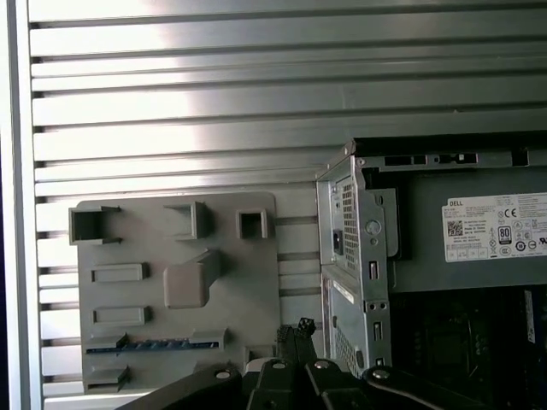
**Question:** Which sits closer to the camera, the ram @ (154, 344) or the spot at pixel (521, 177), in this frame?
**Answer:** the spot at pixel (521, 177)

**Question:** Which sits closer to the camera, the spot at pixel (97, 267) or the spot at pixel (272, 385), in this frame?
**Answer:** the spot at pixel (272, 385)

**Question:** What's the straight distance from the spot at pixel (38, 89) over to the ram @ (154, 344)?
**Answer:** 317 millimeters

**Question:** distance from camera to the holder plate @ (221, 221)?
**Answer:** 375 millimeters

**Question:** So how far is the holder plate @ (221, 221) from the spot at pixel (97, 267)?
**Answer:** 140 millimeters

